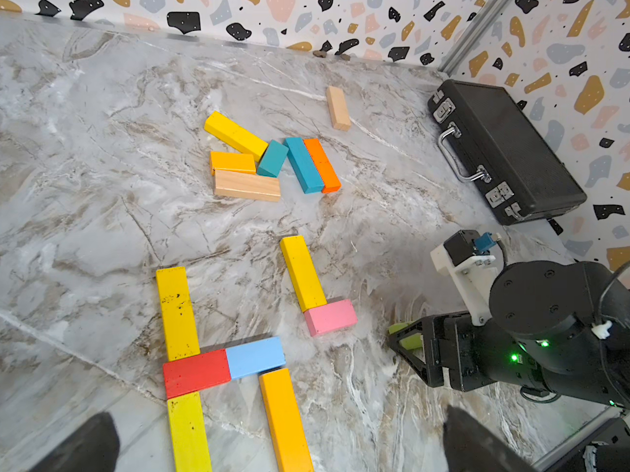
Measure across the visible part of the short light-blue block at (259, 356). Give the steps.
True span ≈ 5.8 cm
Edge pixels: (228, 364), (282, 351)
Span in pixels = √((282 - 228)² + (364 - 351)²) = 56 px
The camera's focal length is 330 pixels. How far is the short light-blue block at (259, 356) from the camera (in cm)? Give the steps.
Depth = focal length × true span / span in pixels = 330 × 5.8 / 56 = 34.2 cm
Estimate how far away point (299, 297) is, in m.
0.395
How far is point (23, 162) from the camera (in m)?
0.364
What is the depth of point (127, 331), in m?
0.322
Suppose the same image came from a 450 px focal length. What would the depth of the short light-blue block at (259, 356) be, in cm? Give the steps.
Depth = focal length × true span / span in pixels = 450 × 5.8 / 56 = 46.6 cm
